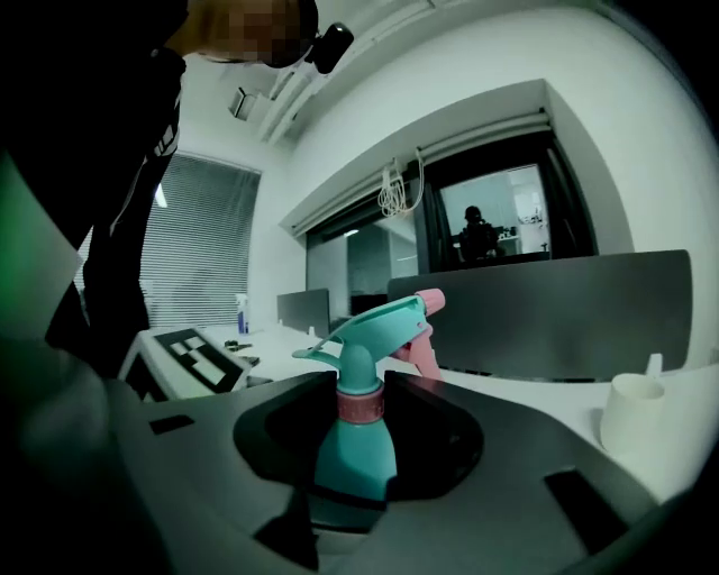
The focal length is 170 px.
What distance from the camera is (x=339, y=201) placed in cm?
119.5

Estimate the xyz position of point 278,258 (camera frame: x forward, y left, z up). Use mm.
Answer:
(1604, 846, 303)

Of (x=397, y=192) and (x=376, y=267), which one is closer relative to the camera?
(x=397, y=192)

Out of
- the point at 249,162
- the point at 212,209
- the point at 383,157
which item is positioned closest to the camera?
the point at 383,157

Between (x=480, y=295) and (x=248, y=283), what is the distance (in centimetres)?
169.5

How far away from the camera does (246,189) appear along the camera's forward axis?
4.497ft

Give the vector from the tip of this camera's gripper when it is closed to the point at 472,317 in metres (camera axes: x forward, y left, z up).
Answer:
(0.232, -0.254, -0.011)

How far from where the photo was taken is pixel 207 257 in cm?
116.8

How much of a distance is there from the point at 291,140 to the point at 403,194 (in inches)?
74.33

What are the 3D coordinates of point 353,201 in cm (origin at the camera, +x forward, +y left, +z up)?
(112.2, 6.0, 61.6)

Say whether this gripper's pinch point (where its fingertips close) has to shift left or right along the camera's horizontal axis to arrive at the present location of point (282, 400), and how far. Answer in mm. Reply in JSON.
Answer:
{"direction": "left", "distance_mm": 24}

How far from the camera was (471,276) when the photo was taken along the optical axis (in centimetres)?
34.1

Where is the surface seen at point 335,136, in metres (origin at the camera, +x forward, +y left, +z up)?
(1.024, 0.200, 1.152)

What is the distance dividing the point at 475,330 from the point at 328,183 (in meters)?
1.196

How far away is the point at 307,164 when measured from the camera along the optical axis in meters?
1.297

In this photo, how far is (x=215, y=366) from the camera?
0.272 feet

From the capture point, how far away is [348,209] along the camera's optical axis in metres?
1.345

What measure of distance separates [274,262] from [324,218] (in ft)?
2.233

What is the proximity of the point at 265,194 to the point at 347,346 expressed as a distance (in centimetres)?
199.2

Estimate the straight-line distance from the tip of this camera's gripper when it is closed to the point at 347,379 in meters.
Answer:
0.016

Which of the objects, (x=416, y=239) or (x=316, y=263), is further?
(x=316, y=263)

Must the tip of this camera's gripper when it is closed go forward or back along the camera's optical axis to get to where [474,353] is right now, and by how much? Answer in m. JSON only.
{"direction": "forward", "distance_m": 0.225}

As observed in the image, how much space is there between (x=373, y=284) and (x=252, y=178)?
1.658 meters

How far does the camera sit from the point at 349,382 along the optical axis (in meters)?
0.090

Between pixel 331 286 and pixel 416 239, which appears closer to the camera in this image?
pixel 416 239

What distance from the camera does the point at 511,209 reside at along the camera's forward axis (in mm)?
699

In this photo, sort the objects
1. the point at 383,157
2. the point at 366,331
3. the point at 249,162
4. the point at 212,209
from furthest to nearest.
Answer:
the point at 249,162 → the point at 212,209 → the point at 383,157 → the point at 366,331
